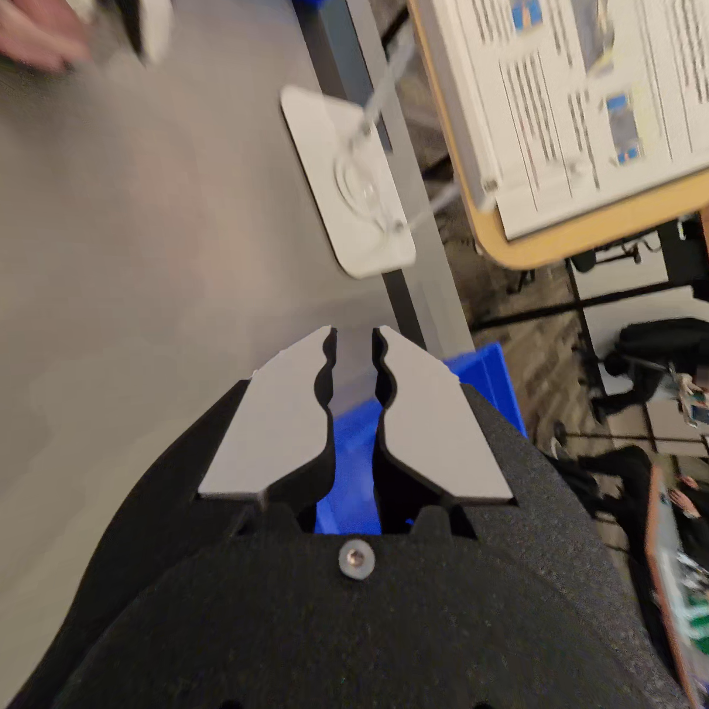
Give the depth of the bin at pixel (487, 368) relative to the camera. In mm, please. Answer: 401 millimetres
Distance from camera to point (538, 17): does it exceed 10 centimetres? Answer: Yep
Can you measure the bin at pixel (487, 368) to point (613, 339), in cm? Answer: 442.0 centimetres
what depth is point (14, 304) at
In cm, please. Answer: 18.7 centimetres
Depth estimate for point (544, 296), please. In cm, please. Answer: 307.6 centimetres
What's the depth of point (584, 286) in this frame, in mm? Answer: 3662 millimetres
